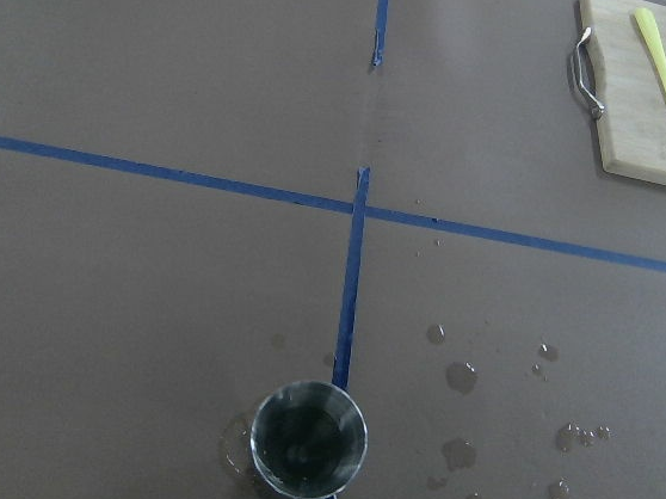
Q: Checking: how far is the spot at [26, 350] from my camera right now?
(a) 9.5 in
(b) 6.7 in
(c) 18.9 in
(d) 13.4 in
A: d
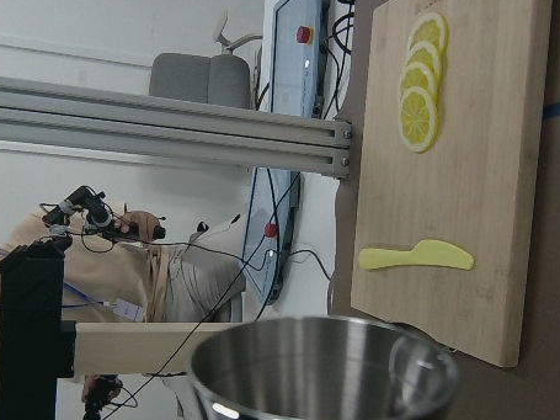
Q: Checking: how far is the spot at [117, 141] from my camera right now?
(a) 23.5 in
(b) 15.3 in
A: a
